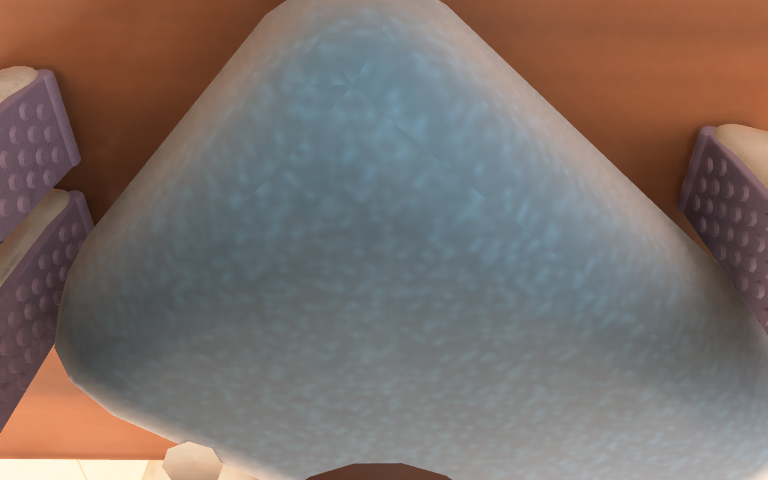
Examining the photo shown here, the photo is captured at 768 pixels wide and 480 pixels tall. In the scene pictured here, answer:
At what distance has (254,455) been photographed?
0.12 m

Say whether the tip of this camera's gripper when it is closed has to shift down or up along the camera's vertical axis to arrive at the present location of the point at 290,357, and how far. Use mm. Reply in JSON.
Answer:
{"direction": "down", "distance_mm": 32}

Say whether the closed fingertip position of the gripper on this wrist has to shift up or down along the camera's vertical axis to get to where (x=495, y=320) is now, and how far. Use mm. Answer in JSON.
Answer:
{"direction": "down", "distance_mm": 26}

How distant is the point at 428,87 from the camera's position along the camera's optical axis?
0.262 feet

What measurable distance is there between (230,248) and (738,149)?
0.294 feet

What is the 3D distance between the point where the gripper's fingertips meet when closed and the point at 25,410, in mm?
123

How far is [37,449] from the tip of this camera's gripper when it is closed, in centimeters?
13.7

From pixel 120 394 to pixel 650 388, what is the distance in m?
0.08

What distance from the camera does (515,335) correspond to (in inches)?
3.83

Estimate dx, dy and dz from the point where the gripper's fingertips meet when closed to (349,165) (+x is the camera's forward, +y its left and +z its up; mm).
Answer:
(-52, 4, -5)

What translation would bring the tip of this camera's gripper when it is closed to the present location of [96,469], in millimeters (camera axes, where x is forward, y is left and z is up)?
(1347, 636, -523)

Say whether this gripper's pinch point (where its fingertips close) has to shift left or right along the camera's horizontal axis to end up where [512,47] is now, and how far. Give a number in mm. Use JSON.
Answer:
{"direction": "right", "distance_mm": 23}

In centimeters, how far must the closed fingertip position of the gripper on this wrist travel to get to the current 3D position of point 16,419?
12.8

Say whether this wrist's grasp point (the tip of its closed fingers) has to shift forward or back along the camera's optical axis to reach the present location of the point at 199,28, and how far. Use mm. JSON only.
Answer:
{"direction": "back", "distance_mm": 18}

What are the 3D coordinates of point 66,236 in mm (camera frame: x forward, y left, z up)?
(126, 60, 1)

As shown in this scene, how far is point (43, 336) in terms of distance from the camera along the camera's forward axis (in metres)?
0.12

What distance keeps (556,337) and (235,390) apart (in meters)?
0.05

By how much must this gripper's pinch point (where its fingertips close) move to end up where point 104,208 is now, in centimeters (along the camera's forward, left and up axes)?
(0.5, 5.7, -0.8)

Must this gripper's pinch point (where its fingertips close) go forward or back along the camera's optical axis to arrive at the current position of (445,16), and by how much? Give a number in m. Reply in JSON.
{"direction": "back", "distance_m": 0.043}

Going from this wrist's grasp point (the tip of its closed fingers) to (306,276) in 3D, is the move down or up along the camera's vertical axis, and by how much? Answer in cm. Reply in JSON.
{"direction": "down", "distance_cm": 1.9}
